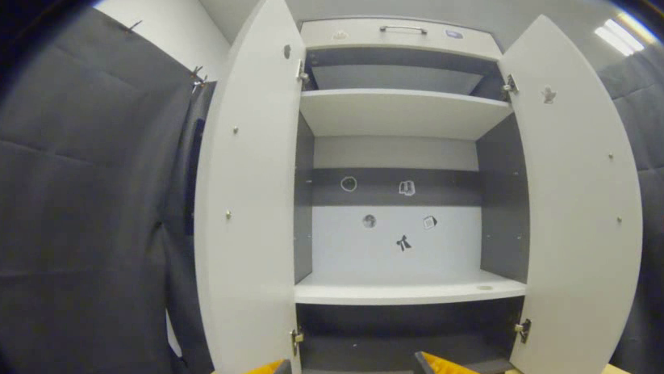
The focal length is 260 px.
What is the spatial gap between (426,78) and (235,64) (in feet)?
2.01

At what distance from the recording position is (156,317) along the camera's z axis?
2.397 feet

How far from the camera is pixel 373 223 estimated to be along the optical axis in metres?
0.74

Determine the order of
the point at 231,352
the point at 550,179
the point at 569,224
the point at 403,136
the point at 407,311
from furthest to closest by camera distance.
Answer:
the point at 403,136 > the point at 407,311 > the point at 550,179 > the point at 569,224 > the point at 231,352

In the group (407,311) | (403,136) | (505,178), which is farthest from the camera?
(403,136)

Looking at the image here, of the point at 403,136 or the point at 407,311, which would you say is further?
the point at 403,136

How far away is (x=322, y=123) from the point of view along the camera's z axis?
2.306 ft

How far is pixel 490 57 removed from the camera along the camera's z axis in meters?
0.51

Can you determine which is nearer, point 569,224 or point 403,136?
point 569,224

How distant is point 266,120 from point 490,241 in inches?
25.97

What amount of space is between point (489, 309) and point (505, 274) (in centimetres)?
13.6

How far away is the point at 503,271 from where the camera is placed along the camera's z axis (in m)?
0.52

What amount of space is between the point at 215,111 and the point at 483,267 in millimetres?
784

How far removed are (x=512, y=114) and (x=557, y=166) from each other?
0.23 metres

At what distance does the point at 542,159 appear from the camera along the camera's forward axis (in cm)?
38.1

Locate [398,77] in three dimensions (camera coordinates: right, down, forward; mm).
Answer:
(188, -380, 691)

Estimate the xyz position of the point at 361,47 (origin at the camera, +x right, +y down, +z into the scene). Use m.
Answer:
(0.065, -0.408, 0.564)

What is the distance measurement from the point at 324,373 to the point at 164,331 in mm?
790

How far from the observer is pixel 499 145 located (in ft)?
1.90

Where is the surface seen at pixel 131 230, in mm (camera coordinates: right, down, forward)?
(-770, 142, 757)

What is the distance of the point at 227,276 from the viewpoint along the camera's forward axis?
22.6 centimetres

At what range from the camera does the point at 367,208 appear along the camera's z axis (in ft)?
2.45

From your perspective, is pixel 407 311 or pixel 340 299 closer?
pixel 340 299
